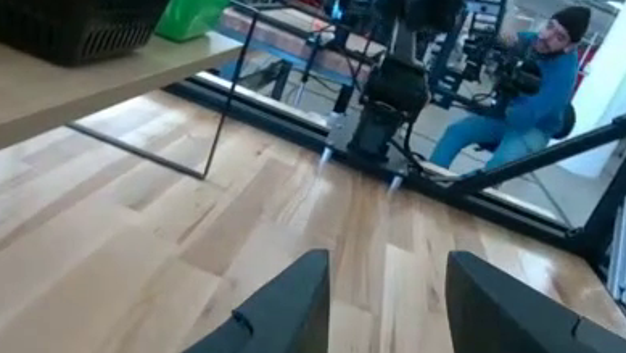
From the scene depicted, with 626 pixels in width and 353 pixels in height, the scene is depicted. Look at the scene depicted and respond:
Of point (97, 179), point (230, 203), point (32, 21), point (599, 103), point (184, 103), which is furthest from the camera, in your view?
point (599, 103)

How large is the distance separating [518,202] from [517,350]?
30.50 inches

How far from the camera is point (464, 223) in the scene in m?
0.708

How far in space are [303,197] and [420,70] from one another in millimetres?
241

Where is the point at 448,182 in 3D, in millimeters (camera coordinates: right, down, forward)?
(203, 10, 767)

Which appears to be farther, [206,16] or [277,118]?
[277,118]

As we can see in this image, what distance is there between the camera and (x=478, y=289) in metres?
0.084

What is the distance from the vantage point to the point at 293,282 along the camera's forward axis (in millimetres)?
87

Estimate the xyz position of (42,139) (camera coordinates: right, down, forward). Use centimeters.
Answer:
(-25.6, -3.5, 51.3)

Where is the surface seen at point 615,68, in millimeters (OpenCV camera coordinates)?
(2180, -776, 3595)

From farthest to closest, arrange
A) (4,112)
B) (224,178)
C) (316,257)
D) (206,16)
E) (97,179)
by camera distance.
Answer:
(224,178) > (97,179) > (206,16) > (4,112) > (316,257)

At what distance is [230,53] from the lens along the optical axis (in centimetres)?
46.0

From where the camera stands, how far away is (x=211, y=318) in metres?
0.366

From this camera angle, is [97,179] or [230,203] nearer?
[97,179]

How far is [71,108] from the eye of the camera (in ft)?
0.797

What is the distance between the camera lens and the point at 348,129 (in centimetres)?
77.7

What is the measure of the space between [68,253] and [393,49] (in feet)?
1.493

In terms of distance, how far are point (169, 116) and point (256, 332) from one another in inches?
25.42

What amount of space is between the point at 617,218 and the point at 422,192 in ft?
0.910

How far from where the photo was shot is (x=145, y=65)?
329mm

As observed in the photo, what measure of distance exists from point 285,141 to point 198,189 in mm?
247

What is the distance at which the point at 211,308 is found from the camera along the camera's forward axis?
375 mm

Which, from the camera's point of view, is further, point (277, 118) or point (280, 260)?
point (277, 118)
